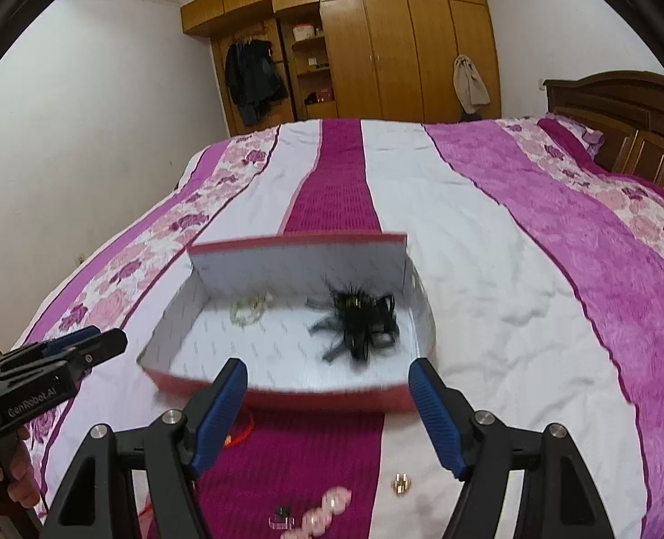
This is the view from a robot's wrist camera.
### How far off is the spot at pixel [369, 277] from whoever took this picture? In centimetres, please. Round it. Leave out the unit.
32

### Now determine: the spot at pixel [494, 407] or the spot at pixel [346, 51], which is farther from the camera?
spot at pixel [346, 51]

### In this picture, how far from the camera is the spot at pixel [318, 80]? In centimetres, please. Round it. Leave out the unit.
245

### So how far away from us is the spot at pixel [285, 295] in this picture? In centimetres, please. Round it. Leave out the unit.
35

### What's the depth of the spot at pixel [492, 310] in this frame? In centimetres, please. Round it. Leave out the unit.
28

